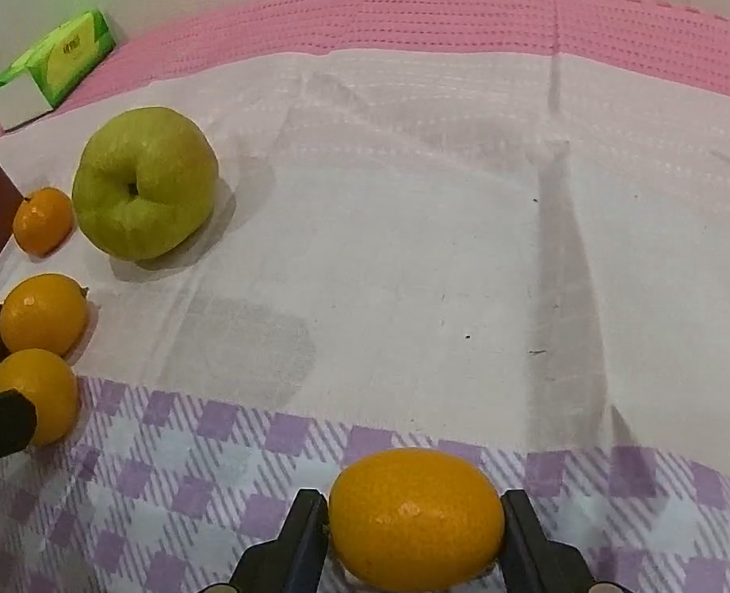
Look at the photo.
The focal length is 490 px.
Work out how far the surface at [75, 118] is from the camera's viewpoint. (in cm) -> 35.5 cm
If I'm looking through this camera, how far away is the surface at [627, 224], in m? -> 0.165 m
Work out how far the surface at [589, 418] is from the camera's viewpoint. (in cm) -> 11.3 cm
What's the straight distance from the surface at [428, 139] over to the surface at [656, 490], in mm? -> 172 mm
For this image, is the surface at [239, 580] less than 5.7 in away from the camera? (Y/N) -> Y
